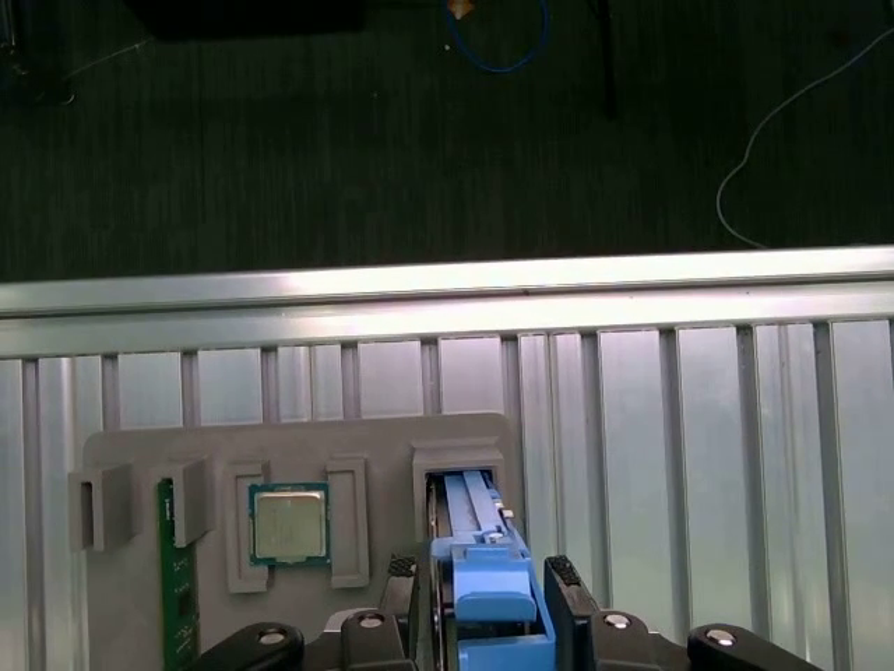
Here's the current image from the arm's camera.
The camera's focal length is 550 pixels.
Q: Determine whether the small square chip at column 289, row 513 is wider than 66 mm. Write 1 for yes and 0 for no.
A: 0
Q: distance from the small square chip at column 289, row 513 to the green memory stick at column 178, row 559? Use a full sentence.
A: As the crow flies, the small square chip at column 289, row 513 to the green memory stick at column 178, row 559 is 53 mm.
